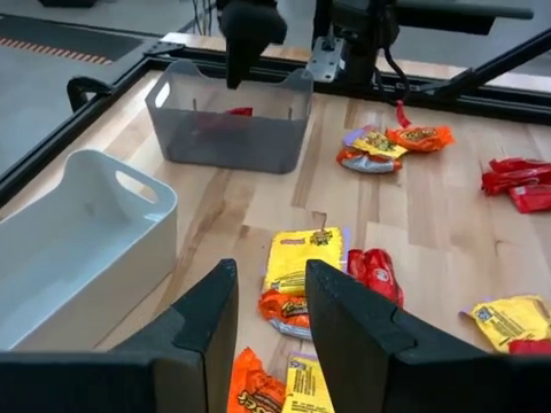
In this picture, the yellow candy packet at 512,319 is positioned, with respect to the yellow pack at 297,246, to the right.
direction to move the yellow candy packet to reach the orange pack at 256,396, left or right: left
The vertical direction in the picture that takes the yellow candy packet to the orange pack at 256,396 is down.
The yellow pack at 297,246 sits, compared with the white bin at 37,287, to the right in the photo.
